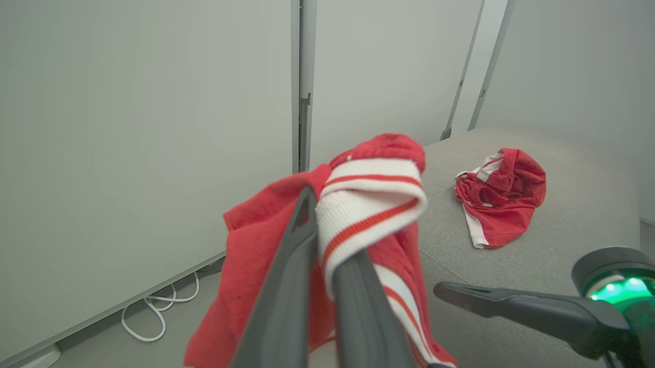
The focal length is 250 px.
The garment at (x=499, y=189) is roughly 158 millimetres across.
